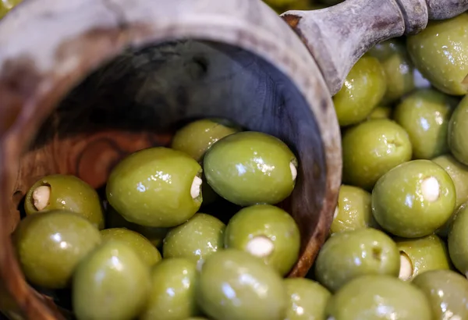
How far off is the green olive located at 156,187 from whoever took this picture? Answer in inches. approximately 9.2 inches
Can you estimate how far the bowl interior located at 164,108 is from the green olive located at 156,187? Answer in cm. approximately 3.6 centimeters
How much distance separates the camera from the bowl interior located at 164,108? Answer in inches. approximately 10.3 inches
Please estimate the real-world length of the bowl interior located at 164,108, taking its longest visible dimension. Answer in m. approximately 0.082 meters
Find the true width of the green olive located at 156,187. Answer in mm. approximately 23 millimeters
